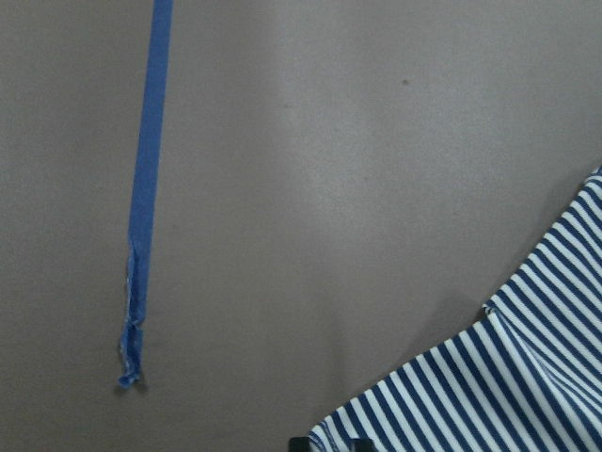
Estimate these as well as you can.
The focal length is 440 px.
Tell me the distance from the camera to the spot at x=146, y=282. Approx. 17.6 centimeters
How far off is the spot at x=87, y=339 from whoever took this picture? Approx. 16.8 centimeters
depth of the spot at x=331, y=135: Approx. 20.4 centimeters
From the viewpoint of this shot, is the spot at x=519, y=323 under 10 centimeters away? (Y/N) N
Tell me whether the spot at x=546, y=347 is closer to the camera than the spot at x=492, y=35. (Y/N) Y
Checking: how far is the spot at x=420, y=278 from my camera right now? Approx. 18.4 centimeters
